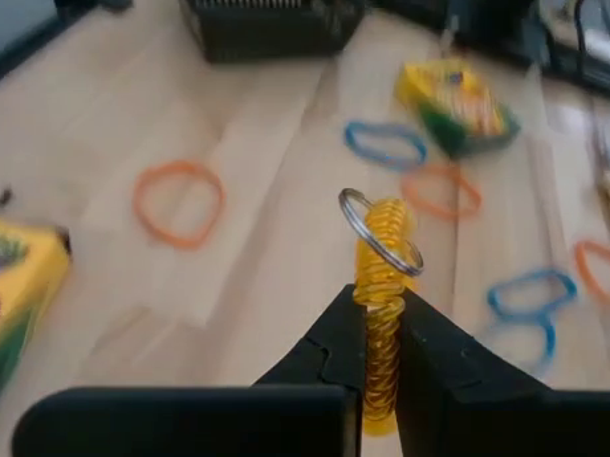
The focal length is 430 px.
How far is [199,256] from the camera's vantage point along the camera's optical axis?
0.26 metres

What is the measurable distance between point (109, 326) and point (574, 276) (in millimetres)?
313

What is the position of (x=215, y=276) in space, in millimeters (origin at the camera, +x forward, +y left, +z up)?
(253, 51, -28)

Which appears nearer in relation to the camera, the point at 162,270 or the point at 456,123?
the point at 162,270

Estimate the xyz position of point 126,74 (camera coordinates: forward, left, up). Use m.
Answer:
(0.338, 0.135, 0.117)

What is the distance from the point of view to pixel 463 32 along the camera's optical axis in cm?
45.6

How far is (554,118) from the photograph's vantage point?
43.1 centimetres

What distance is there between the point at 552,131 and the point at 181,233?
37.2 centimetres

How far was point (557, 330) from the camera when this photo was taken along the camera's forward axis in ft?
0.90

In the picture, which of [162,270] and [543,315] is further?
[543,315]

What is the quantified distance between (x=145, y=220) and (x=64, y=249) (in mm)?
48

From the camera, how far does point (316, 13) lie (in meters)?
0.34

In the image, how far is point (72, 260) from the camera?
24.2cm

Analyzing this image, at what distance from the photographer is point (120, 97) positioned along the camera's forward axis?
322 mm

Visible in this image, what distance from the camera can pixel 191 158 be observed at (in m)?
0.30

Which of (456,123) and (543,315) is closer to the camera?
(543,315)

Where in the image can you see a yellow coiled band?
(381,273)

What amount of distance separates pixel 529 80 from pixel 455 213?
0.844ft
